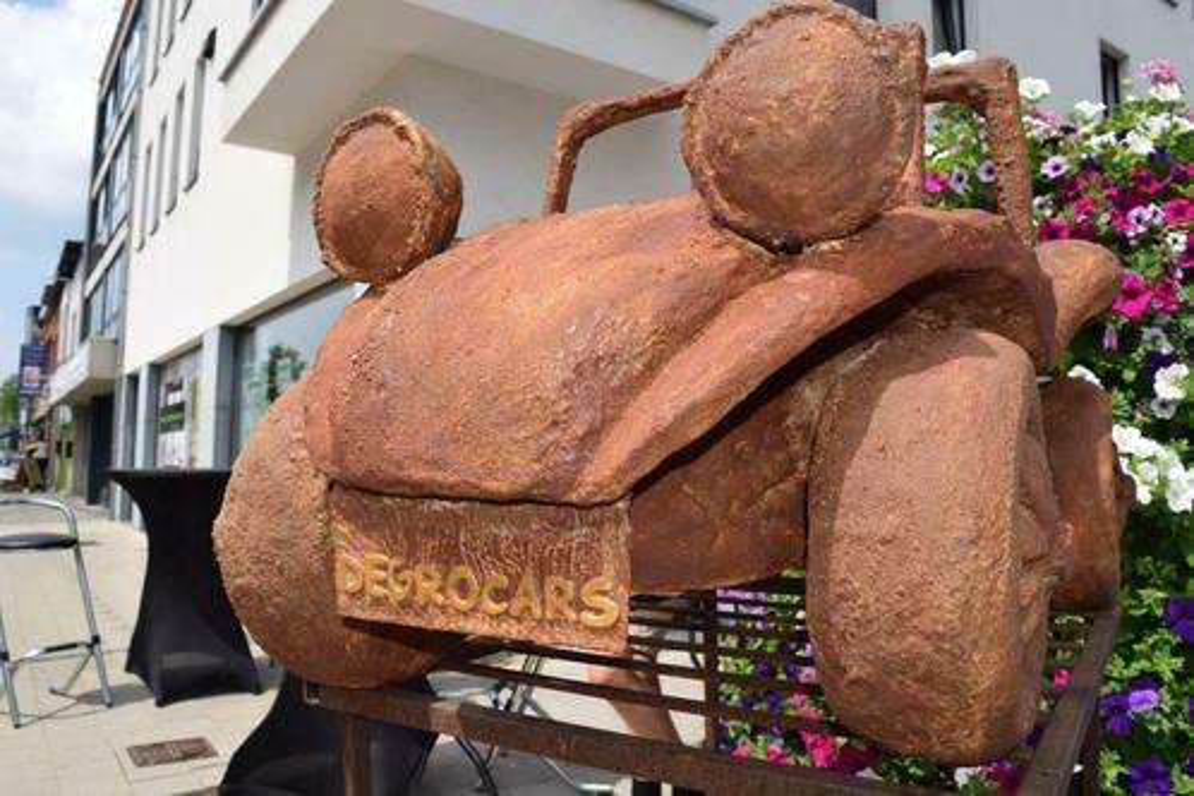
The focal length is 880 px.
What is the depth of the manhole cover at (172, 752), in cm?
335.9
